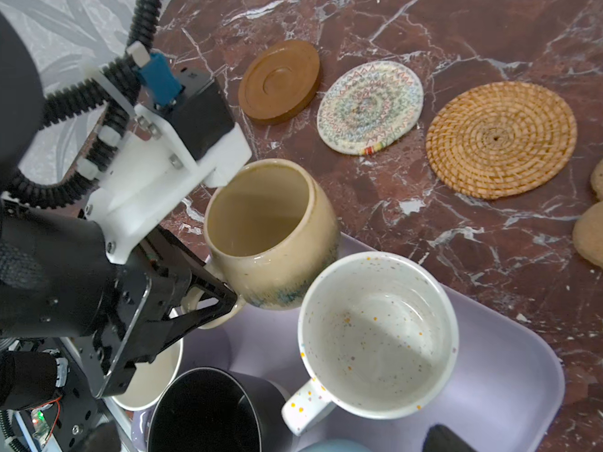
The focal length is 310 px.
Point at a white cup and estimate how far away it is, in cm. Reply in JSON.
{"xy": [376, 338], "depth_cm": 26.1}
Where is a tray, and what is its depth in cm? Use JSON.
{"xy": [503, 388], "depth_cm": 22.2}
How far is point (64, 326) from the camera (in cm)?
14.4
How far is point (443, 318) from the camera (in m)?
0.173
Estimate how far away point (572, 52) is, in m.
0.266
